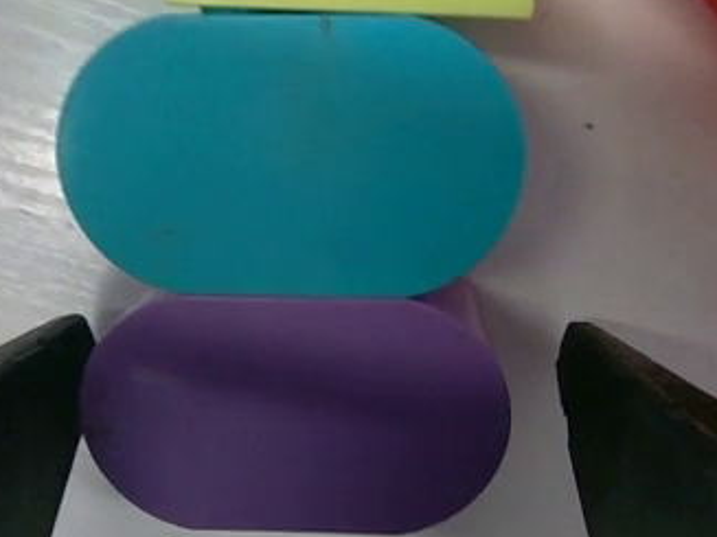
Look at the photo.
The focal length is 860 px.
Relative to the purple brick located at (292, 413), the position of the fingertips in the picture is higher.
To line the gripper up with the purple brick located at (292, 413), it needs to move 0.3 cm to the left.
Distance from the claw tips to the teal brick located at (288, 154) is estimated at 4.5 cm.
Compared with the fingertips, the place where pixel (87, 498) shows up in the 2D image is lower.
